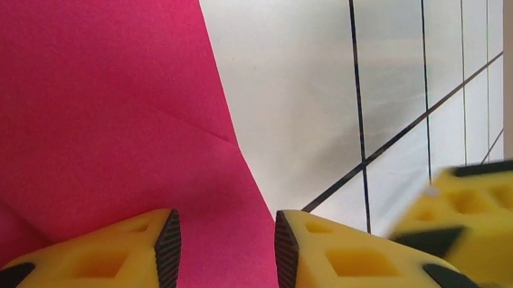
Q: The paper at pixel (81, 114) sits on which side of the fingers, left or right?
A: left
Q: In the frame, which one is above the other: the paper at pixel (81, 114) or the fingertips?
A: the paper at pixel (81, 114)
